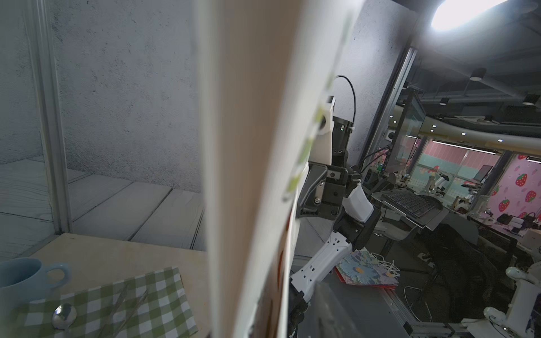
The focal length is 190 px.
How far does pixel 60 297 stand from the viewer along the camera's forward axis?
17.99 inches

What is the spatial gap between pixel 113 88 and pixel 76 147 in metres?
0.22

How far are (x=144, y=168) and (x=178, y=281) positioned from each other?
1.189 feet

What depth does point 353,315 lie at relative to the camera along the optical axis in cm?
65.4

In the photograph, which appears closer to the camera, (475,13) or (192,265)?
(475,13)

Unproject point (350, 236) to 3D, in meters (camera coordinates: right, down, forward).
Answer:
(0.207, 0.150, 0.531)

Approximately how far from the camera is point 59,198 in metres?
0.59

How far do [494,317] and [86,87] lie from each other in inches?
58.59

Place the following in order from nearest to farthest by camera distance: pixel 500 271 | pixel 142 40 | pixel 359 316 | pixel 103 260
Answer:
pixel 142 40 → pixel 103 260 → pixel 359 316 → pixel 500 271

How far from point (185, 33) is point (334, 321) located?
93.4 centimetres

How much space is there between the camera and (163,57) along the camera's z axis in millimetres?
540

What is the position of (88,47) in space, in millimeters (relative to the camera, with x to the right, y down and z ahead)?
(-506, -331, 507)

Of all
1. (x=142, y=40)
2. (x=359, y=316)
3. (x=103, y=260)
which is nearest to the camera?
(x=142, y=40)

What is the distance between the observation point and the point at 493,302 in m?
1.20

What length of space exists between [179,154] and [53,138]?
1.082 ft

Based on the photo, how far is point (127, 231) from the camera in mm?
692

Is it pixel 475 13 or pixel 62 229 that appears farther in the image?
pixel 62 229

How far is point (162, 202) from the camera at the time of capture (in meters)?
0.69

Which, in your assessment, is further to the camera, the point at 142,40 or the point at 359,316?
the point at 359,316

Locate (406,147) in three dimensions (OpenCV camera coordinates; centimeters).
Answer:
(46.2, -10.7, 67.6)

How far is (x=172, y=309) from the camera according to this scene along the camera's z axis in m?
0.51

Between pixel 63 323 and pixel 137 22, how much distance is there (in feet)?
2.29

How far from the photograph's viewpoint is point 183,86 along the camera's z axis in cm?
57.4
